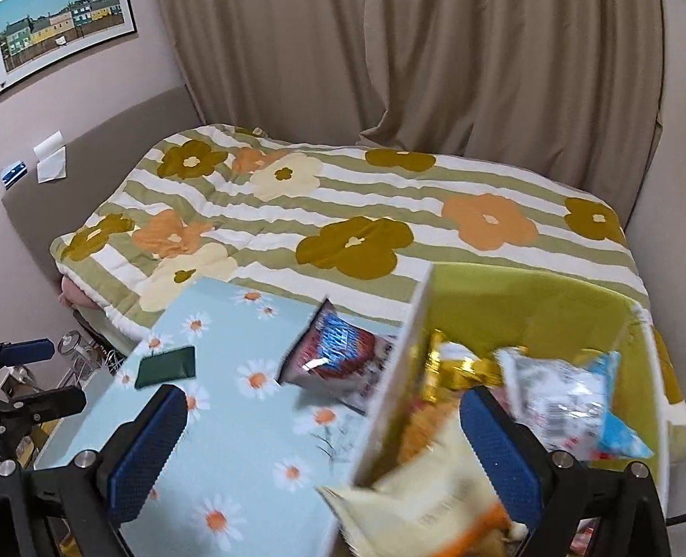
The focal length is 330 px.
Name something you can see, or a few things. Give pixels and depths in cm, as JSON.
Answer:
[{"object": "white-and-blue packet", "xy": [570, 401], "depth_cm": 16.3}, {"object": "pale yellow bag", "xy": [427, 518], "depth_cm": 12.1}, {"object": "green box", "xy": [559, 301], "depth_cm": 28.4}]

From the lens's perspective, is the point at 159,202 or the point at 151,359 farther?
the point at 159,202

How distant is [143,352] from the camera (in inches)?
15.55

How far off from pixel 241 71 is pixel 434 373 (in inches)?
63.81

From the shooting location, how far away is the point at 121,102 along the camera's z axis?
1.059 m

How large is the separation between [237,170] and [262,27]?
723mm

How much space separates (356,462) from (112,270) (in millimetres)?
865

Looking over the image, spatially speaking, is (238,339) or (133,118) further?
(133,118)

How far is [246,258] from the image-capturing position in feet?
2.605

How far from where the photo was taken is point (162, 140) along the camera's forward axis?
48.06 inches

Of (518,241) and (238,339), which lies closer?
(238,339)

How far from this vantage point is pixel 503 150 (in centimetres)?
110.5

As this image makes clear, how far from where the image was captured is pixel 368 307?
2.107 ft

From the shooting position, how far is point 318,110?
132.4cm

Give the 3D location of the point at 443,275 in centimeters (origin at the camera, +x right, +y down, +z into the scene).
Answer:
(9.6, -0.4, 30.0)

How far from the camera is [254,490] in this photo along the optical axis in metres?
0.256

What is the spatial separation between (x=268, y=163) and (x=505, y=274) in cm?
110.1

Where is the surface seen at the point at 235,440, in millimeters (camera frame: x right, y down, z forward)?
(-111, 169, 298)
